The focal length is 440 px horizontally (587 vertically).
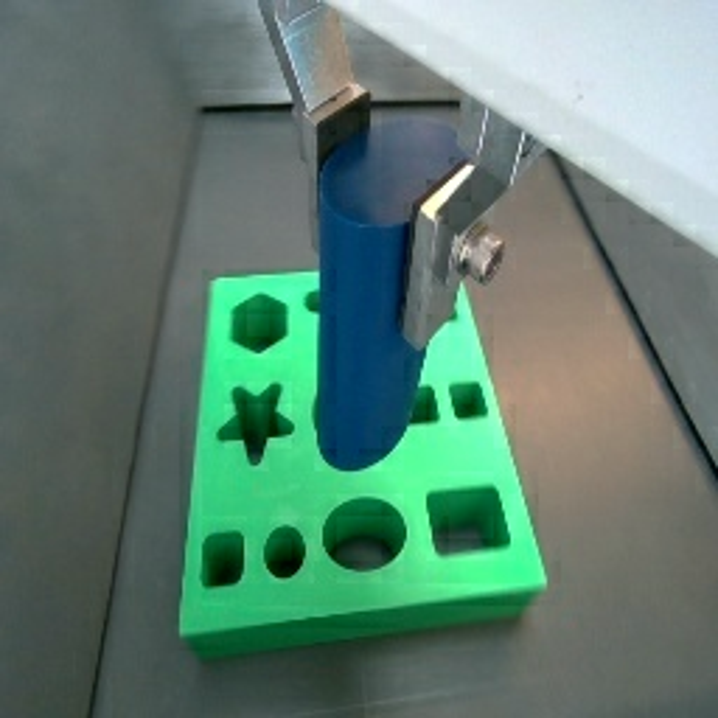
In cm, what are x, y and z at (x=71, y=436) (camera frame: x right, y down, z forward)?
(-21.0, 4.2, 32.7)

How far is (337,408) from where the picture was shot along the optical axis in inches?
6.35

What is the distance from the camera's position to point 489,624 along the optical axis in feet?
1.028

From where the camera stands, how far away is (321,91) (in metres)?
0.126

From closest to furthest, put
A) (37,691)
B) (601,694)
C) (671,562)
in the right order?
(37,691) → (601,694) → (671,562)

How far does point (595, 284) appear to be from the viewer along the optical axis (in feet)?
1.601

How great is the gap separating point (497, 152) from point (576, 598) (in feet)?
1.026

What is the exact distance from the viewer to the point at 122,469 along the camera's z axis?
0.351 meters

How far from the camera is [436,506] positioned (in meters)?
0.319

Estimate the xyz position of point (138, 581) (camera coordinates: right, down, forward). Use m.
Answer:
(-0.155, 0.121, 0.320)

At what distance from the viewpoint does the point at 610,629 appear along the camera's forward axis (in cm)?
31.4

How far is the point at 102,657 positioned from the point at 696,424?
1.649 feet

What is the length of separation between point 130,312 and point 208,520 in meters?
0.199

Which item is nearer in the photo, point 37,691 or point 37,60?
point 37,691

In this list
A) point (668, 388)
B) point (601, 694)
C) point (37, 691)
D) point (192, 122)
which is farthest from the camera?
point (192, 122)

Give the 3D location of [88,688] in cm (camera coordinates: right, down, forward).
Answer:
(-17.0, 15.8, 28.1)

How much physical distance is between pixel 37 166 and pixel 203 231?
0.541 feet

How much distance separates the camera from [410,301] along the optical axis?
121mm

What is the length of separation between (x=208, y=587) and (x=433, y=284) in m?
0.244

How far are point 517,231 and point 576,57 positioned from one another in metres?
0.505

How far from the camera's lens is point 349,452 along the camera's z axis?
6.97 inches

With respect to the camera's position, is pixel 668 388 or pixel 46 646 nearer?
pixel 46 646
